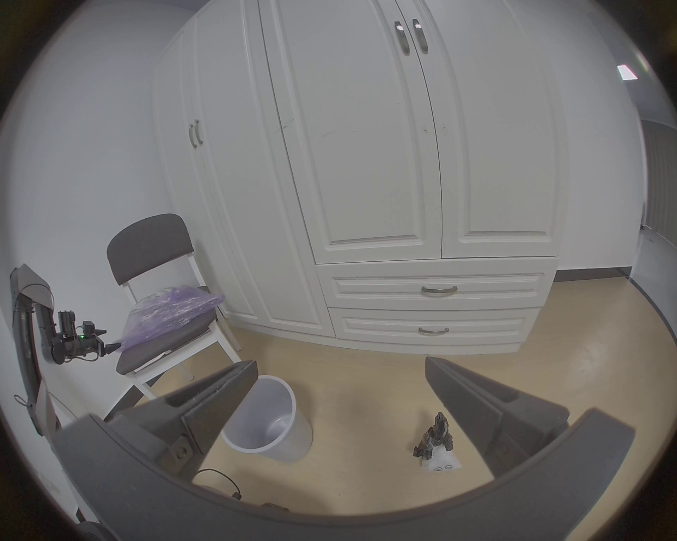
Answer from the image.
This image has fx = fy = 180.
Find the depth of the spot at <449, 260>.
0.464 m.

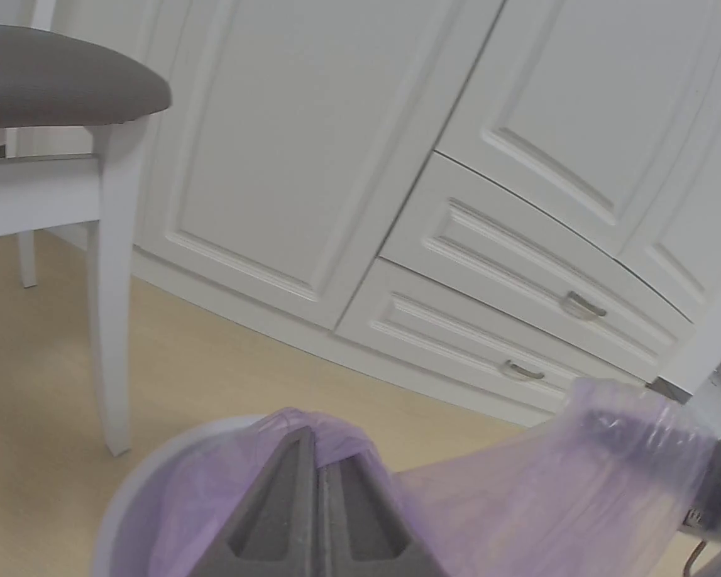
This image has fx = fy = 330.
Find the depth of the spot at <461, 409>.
0.729 m.

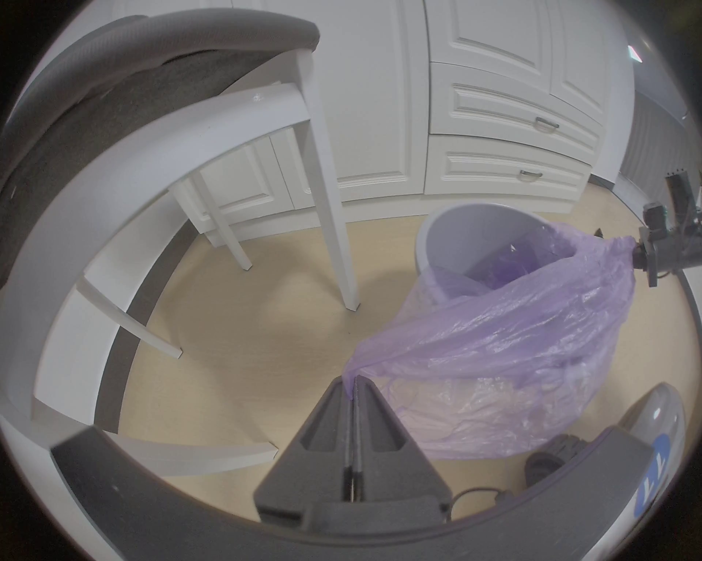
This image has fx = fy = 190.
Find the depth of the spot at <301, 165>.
0.450 m.

